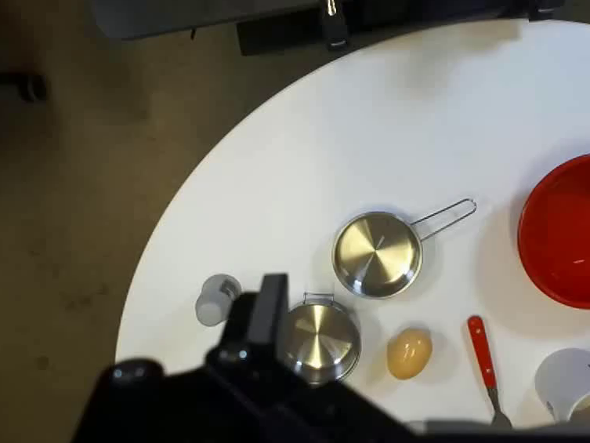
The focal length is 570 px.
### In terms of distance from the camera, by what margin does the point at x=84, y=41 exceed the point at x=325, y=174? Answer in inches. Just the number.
32.4

